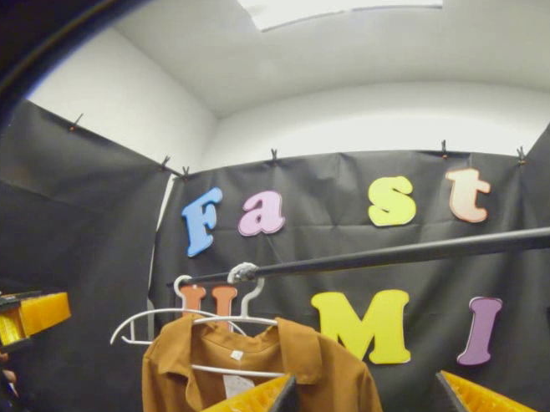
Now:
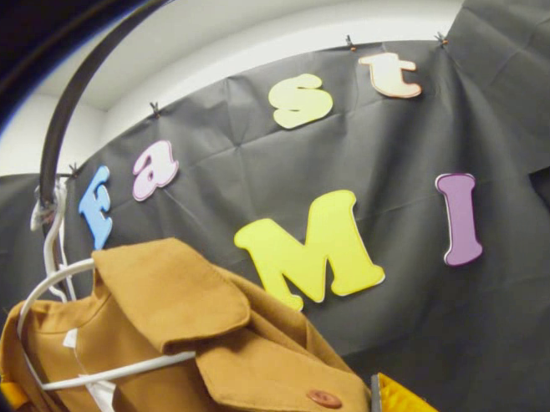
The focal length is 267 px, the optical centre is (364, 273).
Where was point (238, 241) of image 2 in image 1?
[314, 302]
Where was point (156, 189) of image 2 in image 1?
[260, 233]
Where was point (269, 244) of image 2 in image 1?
[336, 311]
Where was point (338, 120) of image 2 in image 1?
[415, 230]
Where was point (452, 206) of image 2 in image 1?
[477, 322]
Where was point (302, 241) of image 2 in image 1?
[360, 318]
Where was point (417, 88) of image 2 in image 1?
[484, 213]
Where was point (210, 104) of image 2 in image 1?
[321, 175]
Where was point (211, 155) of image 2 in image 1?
[312, 225]
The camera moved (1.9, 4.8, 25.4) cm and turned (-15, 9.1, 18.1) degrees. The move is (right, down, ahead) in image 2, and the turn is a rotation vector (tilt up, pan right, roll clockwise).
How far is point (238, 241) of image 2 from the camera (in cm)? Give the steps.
Same point in image 1: (314, 302)
Lens distortion: too large to triangulate
Depth by eye ~ 66.3 cm
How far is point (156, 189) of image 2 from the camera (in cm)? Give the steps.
Same point in image 1: (260, 233)
Lens distortion: too large to triangulate
Depth by eye ~ 62.6 cm
